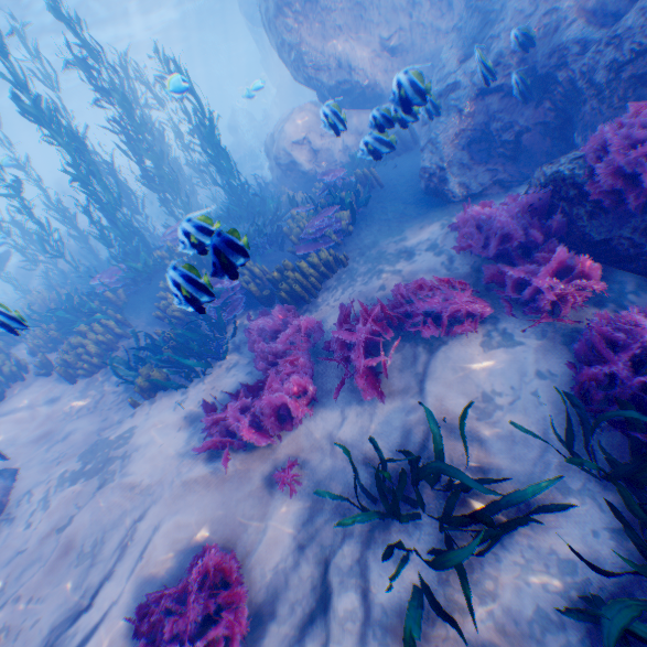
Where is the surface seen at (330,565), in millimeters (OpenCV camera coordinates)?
(68, 2364, 3433)

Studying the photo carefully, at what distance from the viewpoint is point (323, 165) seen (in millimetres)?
11518

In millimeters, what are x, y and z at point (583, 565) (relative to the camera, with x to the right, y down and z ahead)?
(2054, 1912, 2741)

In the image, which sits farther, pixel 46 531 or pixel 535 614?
pixel 46 531

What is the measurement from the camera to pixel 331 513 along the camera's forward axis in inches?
151

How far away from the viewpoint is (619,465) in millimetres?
3039

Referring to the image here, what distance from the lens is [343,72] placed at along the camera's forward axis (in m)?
10.9

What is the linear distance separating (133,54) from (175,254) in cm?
4003

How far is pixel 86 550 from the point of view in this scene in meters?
4.64

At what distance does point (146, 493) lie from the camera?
5.04 meters

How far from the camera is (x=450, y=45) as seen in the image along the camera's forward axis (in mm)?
8620

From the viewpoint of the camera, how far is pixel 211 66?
60619mm

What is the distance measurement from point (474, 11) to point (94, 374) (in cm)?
1249

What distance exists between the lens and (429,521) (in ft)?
11.1

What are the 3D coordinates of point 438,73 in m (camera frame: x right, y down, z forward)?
(2.77, -6.03, 8.47)

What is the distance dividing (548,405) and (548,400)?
52mm

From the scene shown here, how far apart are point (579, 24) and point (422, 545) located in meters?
8.30

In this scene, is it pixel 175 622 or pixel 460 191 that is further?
pixel 460 191

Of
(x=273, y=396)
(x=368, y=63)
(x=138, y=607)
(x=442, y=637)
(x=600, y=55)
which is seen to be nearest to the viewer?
(x=442, y=637)

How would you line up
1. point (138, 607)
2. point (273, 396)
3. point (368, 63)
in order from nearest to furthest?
point (138, 607) → point (273, 396) → point (368, 63)

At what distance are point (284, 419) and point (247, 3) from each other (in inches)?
1107

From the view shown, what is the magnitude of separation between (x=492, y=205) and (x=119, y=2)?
32262mm
